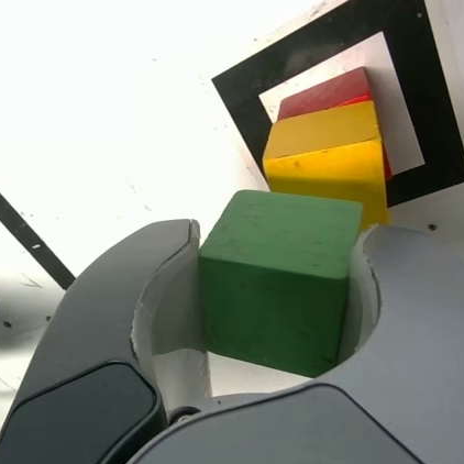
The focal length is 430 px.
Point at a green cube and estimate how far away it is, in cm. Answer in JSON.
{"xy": [284, 277], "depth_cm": 10.3}
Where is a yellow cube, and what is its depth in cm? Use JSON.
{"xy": [329, 162], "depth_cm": 14.9}
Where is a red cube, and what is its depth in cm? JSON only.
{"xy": [329, 94], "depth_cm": 19.0}
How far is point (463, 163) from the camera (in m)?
0.22
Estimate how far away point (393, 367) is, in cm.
6.4
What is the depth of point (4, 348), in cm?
41.8
